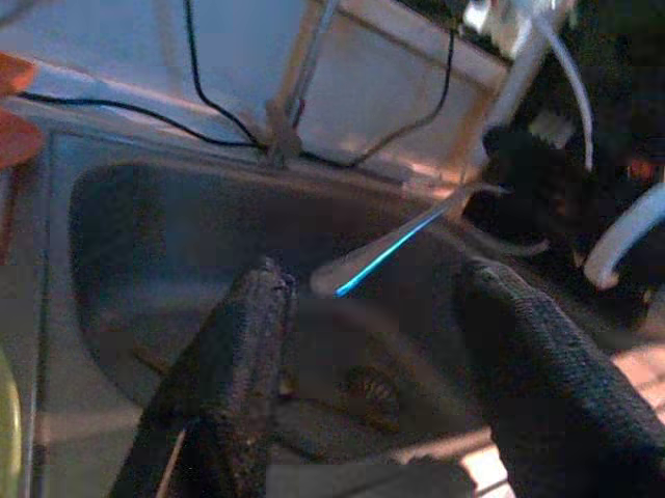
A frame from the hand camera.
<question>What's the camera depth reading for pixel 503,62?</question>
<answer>64.4 centimeters</answer>
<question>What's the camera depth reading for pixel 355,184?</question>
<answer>60.2 centimeters</answer>
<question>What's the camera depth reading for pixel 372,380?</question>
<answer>53.4 centimeters</answer>
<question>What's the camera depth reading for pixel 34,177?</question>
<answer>30.4 centimeters</answer>
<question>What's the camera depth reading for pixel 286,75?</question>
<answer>51.7 centimeters</answer>
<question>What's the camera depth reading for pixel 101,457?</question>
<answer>16.3 centimeters</answer>
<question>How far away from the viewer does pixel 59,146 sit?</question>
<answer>35.4 centimeters</answer>
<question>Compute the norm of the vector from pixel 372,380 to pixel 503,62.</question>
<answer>51.2 centimeters</answer>
